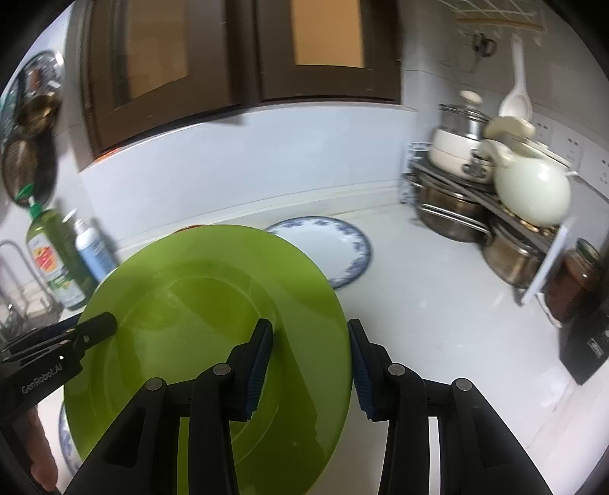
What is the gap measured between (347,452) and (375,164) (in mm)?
527

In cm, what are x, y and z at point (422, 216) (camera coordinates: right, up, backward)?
(25.7, 10.3, -47.3)

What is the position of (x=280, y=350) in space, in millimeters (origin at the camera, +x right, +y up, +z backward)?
(-13, -44, -109)

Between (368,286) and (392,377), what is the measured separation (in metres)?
0.285

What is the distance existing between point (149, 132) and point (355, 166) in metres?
0.434

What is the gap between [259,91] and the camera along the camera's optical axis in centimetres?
37.3

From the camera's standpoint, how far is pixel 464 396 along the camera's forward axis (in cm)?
5.5

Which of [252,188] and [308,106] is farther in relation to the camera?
[252,188]

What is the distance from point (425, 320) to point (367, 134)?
38.3 centimetres

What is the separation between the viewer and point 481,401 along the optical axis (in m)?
0.051

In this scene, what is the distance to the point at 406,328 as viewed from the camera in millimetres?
282

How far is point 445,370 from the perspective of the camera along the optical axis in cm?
22.8

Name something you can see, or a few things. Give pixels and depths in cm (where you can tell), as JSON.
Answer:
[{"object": "white worktop", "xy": [438, 324], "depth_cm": 28.0}, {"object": "big green plate", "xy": [198, 324], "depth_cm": 13.5}, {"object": "cream pot", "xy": [533, 190]}]

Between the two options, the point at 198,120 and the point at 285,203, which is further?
the point at 285,203

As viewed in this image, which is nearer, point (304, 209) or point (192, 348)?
point (192, 348)

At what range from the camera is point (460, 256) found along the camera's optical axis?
0.387 meters

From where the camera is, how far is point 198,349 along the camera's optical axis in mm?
124

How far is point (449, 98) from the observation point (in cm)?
39.5
